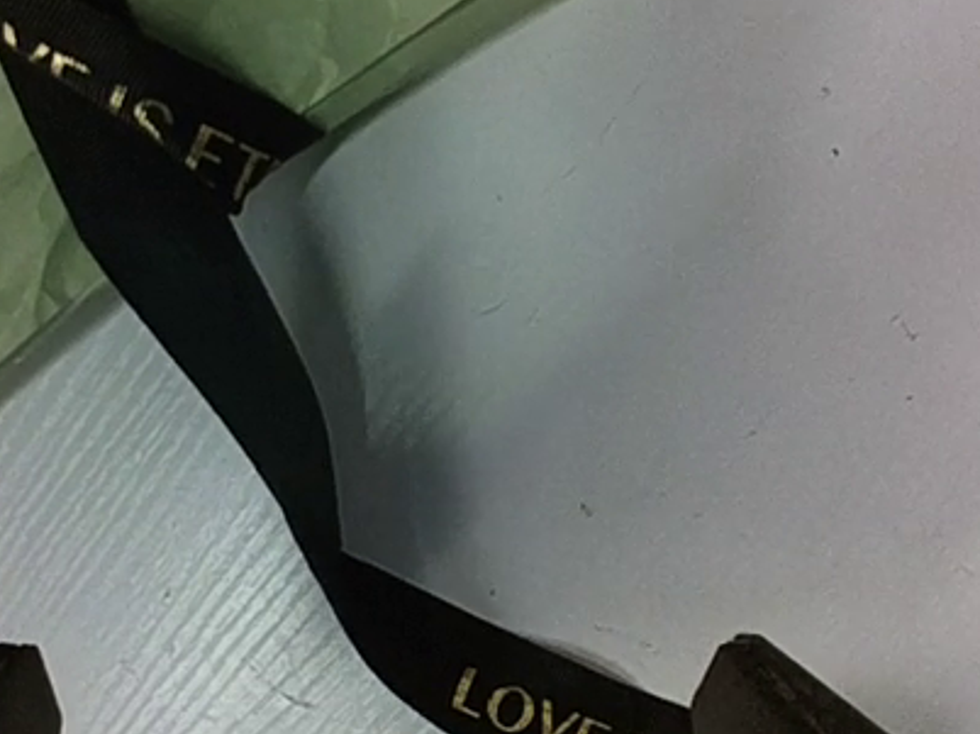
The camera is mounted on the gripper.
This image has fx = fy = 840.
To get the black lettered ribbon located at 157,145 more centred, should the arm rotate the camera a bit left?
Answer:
yes
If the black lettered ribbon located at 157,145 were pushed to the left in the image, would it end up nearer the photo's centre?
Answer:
no
